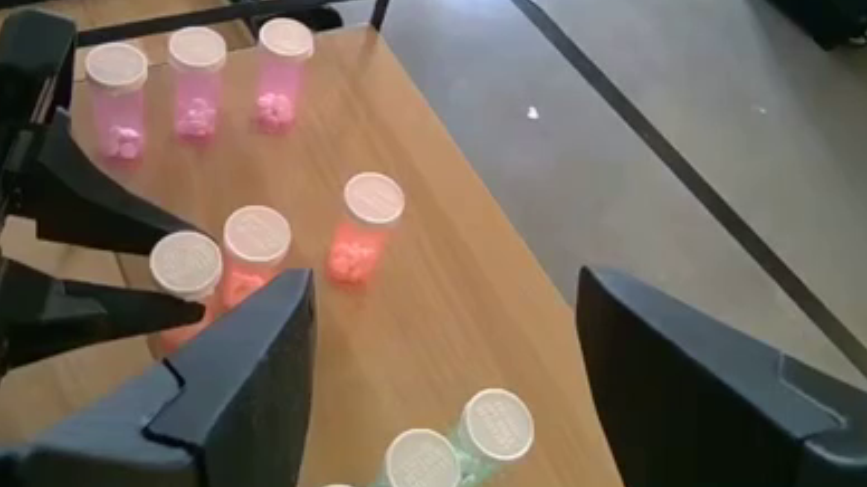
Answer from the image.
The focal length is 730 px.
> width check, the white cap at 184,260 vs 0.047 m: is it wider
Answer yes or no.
no
